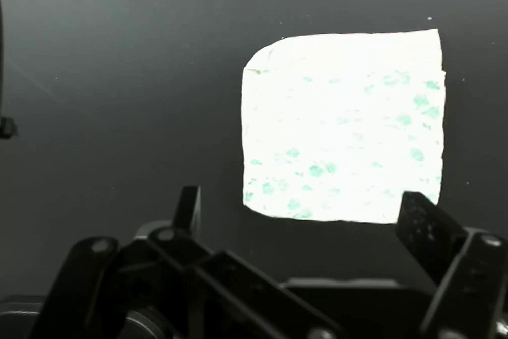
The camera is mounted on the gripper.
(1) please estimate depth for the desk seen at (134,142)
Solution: I'd say 39.5 cm.
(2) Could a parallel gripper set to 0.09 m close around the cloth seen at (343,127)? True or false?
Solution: False.
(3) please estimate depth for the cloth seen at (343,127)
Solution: It's about 34.9 cm away.
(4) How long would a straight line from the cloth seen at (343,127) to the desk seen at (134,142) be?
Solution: It comes to 21.4 cm.
